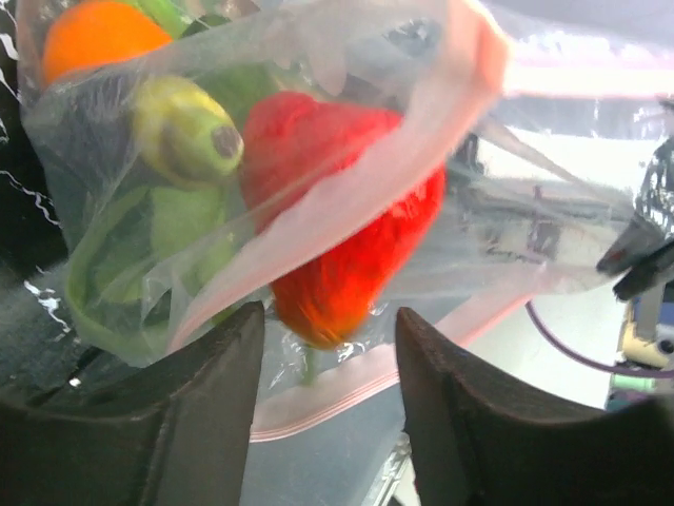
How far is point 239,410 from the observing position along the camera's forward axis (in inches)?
4.30

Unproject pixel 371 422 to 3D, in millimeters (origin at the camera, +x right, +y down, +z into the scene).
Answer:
(52, 255, 684)

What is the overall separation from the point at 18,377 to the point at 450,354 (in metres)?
0.305

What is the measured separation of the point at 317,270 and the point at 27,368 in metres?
0.251

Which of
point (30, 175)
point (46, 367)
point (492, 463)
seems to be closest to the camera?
point (492, 463)

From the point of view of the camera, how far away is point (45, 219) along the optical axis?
0.289 m

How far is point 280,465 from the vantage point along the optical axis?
20.50 inches

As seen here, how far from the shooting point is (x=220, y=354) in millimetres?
95

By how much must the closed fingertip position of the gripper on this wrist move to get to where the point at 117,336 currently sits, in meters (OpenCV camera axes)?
(-0.095, 0.018, 0.052)

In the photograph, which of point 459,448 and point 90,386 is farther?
point 90,386

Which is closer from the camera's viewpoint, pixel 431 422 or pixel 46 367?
pixel 431 422

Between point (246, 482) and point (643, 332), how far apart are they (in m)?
0.714

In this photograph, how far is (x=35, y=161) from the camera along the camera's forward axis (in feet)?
0.922

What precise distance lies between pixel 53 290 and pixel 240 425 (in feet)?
0.825

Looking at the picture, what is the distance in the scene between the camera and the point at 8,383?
0.284 m

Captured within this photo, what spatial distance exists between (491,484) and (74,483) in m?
0.050

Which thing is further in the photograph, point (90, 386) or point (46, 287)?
point (90, 386)

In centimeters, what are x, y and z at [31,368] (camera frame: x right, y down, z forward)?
(-20.1, 7.6, 29.4)

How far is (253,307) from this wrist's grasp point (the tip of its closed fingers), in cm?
2.7

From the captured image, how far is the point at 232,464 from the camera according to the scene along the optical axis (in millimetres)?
102

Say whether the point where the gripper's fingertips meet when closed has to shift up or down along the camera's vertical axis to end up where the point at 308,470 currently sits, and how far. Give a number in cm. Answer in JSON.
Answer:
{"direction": "down", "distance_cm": 25.4}

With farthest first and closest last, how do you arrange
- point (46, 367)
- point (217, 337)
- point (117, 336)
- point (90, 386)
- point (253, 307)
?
point (90, 386) → point (46, 367) → point (117, 336) → point (253, 307) → point (217, 337)

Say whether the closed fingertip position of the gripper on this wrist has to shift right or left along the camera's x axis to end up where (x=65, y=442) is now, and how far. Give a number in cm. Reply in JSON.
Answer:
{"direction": "left", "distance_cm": 2.4}

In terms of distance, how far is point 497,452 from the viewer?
2.18 inches

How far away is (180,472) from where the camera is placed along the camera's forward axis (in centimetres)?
6.8

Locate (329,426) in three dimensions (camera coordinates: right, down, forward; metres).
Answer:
(-0.010, 0.226, 0.591)

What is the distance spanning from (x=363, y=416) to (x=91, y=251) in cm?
55.1
